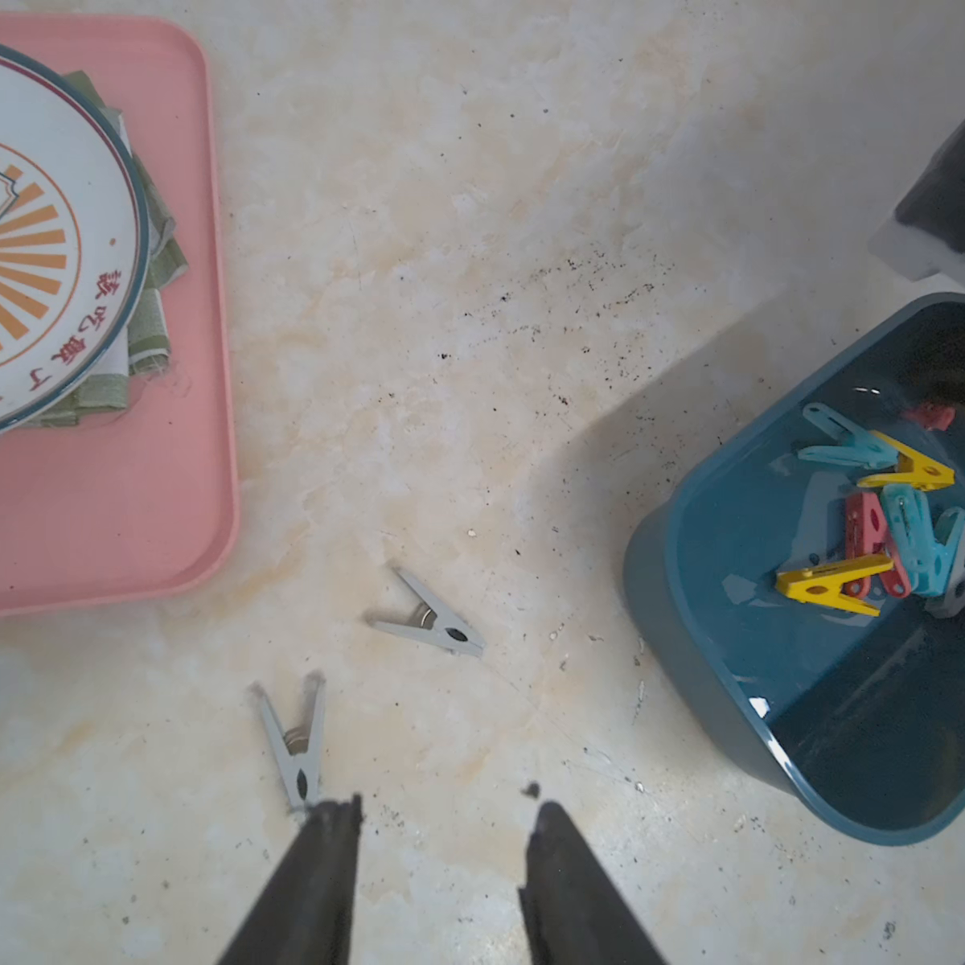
If you edit the photo so the grey clothespin at (439, 628) and the teal-blue clothespin at (863, 450) trade places, would the teal-blue clothespin at (863, 450) then be on the left or right of the grey clothespin at (439, 628)?
A: right
B: left
Answer:
B
To approach the teal-blue clothespin at (863, 450) from the side facing the grey clothespin at (439, 628), do I come in from the left or right, in the camera view?
A: left
B: right
Answer:
A
